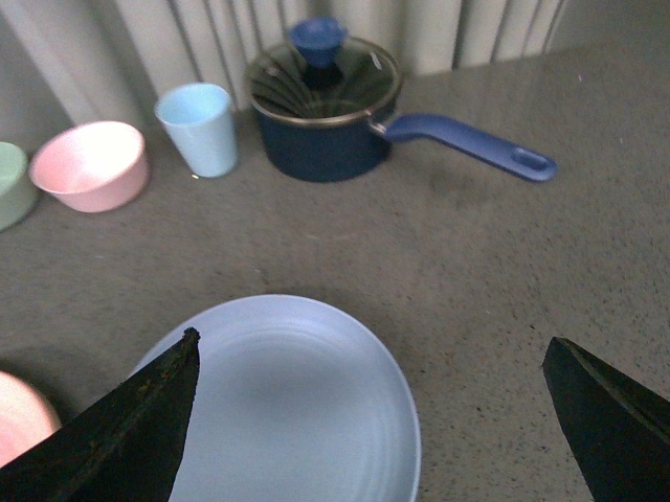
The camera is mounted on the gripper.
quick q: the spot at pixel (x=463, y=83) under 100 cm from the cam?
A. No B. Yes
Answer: B
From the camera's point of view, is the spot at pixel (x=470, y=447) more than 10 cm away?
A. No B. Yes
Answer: B
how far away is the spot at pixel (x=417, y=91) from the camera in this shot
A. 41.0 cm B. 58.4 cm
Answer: B
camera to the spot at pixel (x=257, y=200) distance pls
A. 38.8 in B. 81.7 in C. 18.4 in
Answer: C
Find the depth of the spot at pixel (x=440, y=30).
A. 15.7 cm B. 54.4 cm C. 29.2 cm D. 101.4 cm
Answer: B
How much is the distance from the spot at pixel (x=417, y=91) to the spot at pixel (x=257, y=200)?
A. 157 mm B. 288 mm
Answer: B
